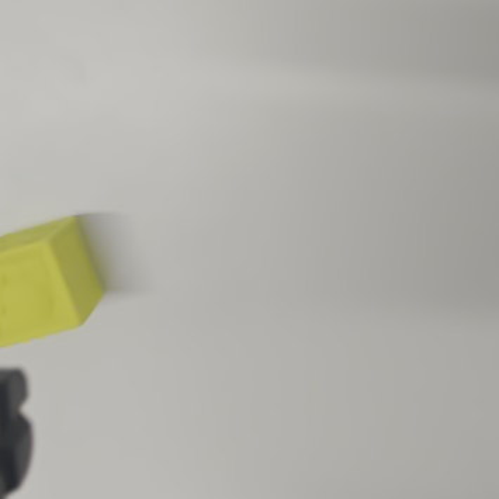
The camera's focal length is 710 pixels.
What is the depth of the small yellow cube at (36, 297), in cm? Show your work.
Physical size ≈ 6.3 cm
Edges: (14, 234), (49, 333)
Apparent size = √((49 − 14)² + (333 − 234)²) = 105 px
Depth = focal length × physical size ÷ apparent size = 710 × 6.3 ÷ 105 = 42.6 cm
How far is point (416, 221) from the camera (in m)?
0.454
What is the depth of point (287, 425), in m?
0.485
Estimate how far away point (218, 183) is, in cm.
44.4
